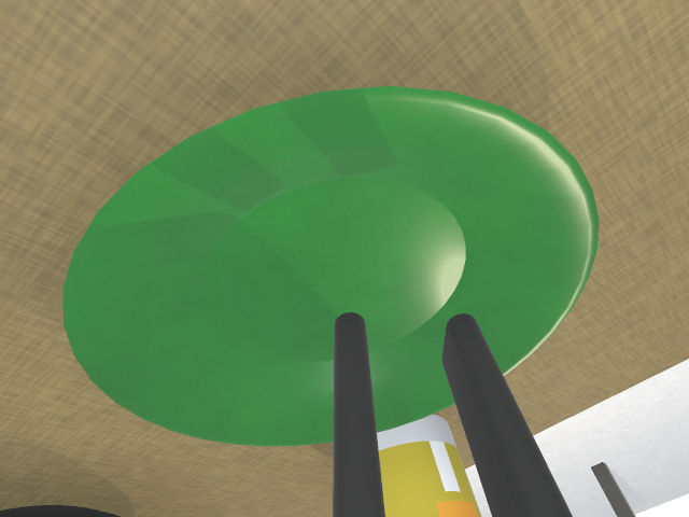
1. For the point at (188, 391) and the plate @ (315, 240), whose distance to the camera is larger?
The point at (188, 391)
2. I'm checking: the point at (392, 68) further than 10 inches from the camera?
No
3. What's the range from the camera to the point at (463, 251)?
6.2 inches
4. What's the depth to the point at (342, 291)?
6.4 inches
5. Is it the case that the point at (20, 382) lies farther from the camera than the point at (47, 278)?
Yes
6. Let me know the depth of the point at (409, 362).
7.5 inches
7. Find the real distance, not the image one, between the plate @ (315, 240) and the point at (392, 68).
2.1 inches
